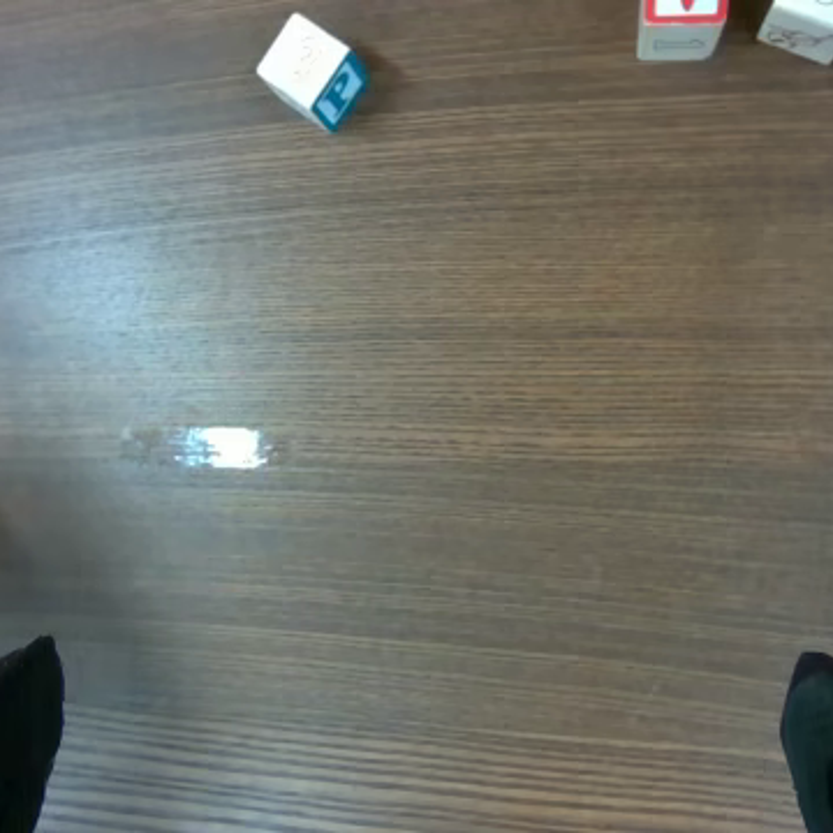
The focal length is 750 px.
1. how much the gripper must go left-right, up-down and front-back for touching the blue-marked cube at (315, 72)? Use a full sentence.
Your fingertips get to the blue-marked cube at (315, 72) if you move the hand 5 cm left, 7 cm up and 27 cm forward.
2. how should u move the fingers to reach the cream cube at (679, 33) (side, height, depth)
Use a full sentence.
The three-part move needed to put the fingertips on the cream cube at (679, 33) is 10 cm right, 9 cm up and 25 cm forward.
